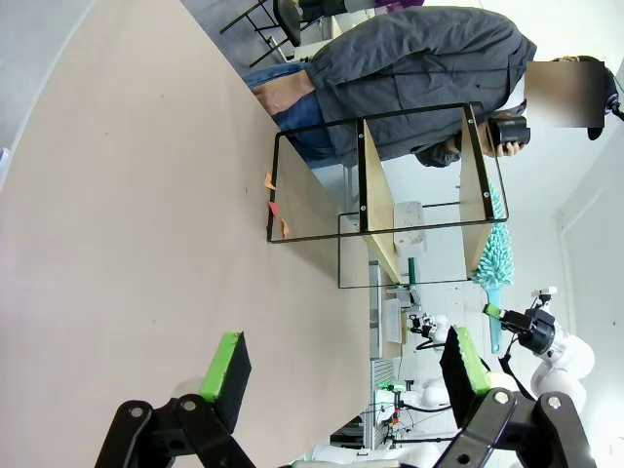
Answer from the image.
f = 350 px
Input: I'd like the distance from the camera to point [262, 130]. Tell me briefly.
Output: In camera coordinates, point [262, 130] has a depth of 562 millimetres.
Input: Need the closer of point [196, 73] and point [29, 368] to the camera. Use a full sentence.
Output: Point [196, 73] and point [29, 368] differ in depth, and the closer of them is point [29, 368].
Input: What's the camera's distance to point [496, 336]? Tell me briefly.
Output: The camera is separated from point [496, 336] by 675 millimetres.
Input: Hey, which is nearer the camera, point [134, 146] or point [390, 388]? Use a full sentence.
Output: From the camera's viewpoint, the closer of point [134, 146] and point [390, 388] is point [134, 146].
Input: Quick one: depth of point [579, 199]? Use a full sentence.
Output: The distance between the camera and point [579, 199] comes out to 2648 millimetres.
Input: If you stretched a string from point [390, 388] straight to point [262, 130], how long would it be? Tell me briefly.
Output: Going straight from point [390, 388] to point [262, 130] covers 2325 millimetres.
